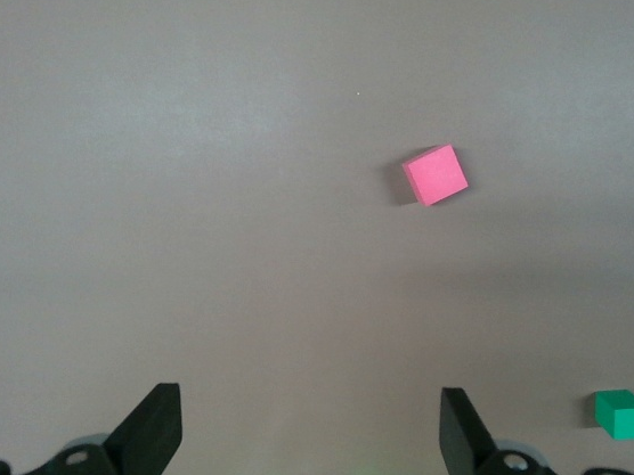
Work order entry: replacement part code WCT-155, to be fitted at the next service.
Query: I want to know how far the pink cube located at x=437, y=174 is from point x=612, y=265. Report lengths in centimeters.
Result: 30.9
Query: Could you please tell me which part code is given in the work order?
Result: The part code given in the work order is WCT-155.
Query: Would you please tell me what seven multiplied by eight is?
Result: Seven multiplied by eight is fifty-six.
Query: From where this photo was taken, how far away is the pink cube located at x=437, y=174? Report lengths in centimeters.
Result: 55.4
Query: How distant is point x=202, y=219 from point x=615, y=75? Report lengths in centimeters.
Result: 60.0
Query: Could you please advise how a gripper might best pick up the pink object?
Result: It would be best to line the fingers up with two opposite flat sides and close them gently.
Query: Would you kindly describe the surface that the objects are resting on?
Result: It is a plain, smooth-looking greyish surface that is mostly empty.
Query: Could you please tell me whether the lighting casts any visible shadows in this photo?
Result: Yes, soft shadows can be seen on the surface beside the objects.
